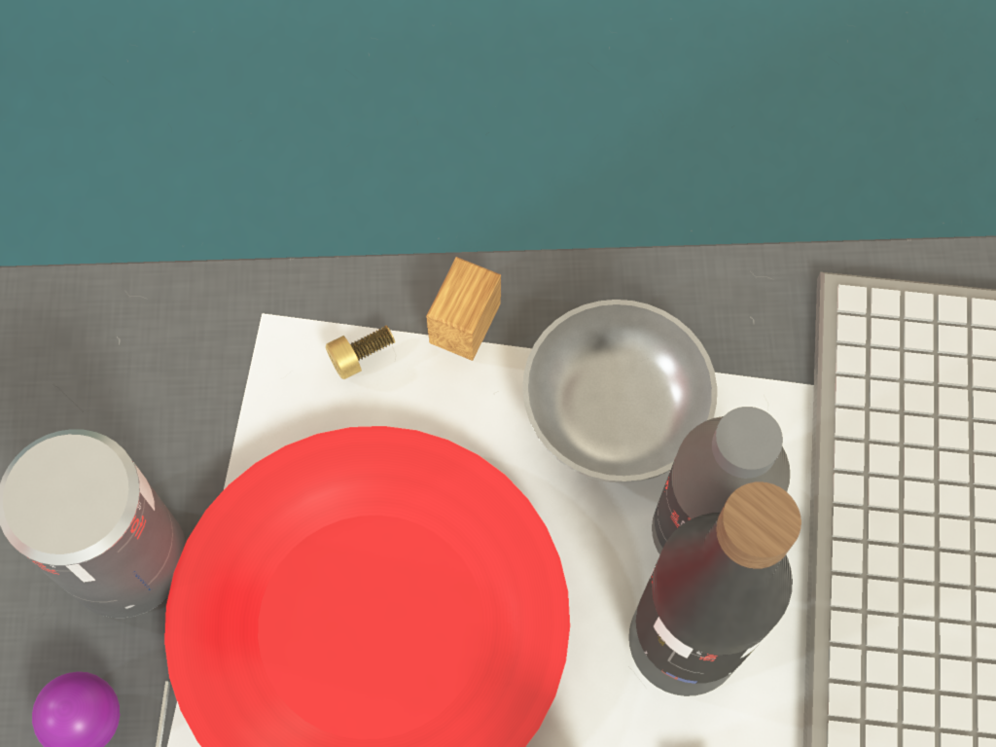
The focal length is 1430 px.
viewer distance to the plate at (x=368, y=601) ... 76.5 cm
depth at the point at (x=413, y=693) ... 74.7 cm
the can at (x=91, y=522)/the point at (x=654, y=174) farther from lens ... the point at (x=654, y=174)
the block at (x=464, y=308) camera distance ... 78.8 cm
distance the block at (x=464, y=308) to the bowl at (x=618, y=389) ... 10.0 cm
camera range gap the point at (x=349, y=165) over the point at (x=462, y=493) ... 91.5 cm
